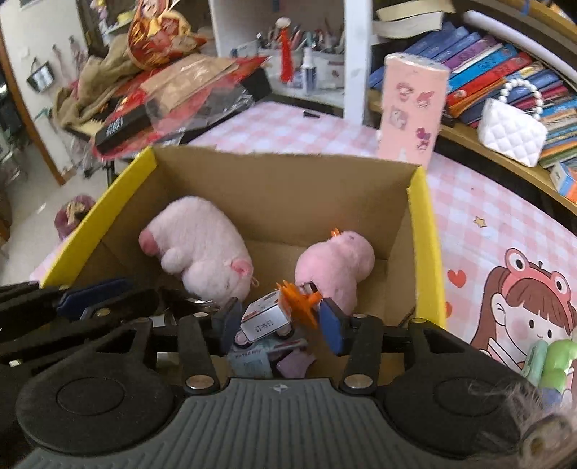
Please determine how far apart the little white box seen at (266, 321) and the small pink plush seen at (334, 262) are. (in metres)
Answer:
0.072 metres
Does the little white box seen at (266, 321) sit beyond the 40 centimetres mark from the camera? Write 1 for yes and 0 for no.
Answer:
0
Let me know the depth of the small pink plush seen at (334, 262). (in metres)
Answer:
0.208 metres
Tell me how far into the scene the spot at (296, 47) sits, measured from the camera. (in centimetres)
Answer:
58.2 centimetres
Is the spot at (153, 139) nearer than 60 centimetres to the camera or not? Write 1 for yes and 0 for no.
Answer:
1
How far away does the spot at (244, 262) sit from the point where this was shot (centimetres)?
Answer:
21.7 centimetres
